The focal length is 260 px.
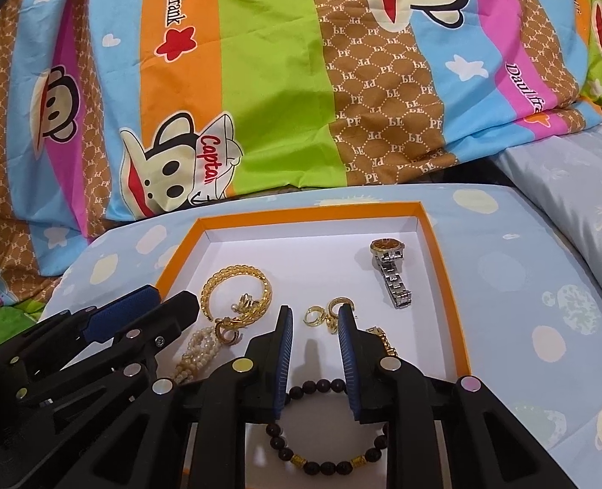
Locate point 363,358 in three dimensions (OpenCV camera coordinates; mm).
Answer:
(21, 38, 81)

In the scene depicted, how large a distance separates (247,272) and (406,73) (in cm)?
31.5

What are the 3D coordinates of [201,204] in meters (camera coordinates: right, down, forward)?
(-0.137, -0.055, 0.346)

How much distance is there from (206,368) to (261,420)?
0.356 ft

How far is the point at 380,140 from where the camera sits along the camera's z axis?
304 millimetres

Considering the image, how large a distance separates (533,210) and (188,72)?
478 millimetres

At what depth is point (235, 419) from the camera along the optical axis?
57mm

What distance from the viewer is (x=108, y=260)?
0.945ft

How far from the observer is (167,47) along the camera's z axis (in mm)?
287

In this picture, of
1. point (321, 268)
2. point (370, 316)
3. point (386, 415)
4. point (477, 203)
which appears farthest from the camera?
point (477, 203)

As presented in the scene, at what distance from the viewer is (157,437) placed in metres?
0.047

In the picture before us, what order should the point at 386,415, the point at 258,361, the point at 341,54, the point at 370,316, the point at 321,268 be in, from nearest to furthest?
1. the point at 386,415
2. the point at 258,361
3. the point at 370,316
4. the point at 321,268
5. the point at 341,54

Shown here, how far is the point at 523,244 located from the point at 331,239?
18.0cm

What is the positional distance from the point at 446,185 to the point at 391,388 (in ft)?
0.893

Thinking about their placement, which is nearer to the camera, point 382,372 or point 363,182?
point 382,372

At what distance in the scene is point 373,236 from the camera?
220 mm

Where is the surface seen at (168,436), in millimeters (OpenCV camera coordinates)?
(-36, 51, 50)

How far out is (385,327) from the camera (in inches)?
6.22

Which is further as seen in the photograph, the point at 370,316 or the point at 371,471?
the point at 370,316

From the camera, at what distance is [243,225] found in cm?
24.5

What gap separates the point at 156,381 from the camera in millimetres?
66

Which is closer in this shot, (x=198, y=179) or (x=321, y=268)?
(x=321, y=268)

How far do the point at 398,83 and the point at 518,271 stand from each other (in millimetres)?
271
